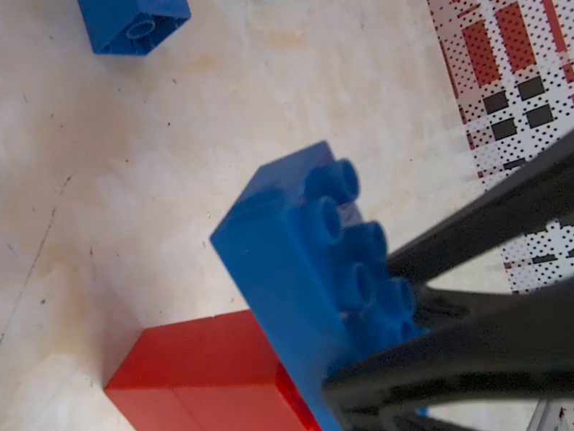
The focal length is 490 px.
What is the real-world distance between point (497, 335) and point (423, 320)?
0.149ft

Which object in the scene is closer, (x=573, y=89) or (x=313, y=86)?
(x=313, y=86)

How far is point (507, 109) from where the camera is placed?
66.2 cm

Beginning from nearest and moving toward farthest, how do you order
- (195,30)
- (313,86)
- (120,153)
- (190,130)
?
(120,153)
(190,130)
(195,30)
(313,86)

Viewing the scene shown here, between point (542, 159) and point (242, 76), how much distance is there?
19.8 cm

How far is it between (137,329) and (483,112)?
57.8 centimetres

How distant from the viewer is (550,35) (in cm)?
63.7

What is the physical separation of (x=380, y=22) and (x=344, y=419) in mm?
439

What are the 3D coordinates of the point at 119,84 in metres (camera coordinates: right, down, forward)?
(-0.074, -0.055, 0.211)

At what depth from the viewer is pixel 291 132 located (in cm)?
32.4

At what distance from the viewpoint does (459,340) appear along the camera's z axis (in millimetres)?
94

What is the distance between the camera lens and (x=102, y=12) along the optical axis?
19.6 centimetres

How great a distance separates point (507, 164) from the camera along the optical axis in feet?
2.197

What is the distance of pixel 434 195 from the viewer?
510mm

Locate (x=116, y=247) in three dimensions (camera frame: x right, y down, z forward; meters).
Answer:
(-0.068, 0.012, 0.186)

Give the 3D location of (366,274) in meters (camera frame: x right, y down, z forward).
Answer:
(0.016, 0.013, 0.116)

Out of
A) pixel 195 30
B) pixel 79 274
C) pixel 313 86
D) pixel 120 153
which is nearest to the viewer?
pixel 79 274

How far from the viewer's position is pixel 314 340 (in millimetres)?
112

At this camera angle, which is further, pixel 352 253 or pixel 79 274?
pixel 79 274

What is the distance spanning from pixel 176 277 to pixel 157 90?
0.084 meters

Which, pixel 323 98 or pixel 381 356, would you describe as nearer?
pixel 381 356

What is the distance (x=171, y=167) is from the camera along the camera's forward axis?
22.5cm
